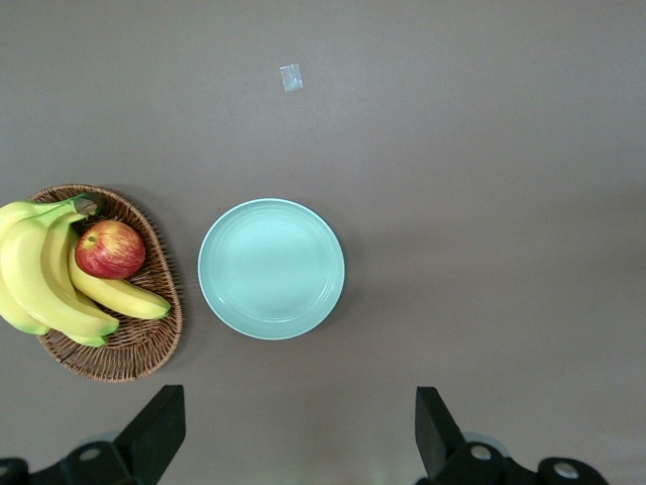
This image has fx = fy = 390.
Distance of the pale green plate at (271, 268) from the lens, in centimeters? Estimated at 55.1 cm.
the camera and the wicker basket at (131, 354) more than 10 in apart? Yep
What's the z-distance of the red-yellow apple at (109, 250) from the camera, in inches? It's roughly 18.3 in from the lens.
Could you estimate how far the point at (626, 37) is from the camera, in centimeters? 49.8 cm, roughly.
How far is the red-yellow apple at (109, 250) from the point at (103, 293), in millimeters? Roughly 73 mm.
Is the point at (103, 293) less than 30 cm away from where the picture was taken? Nope
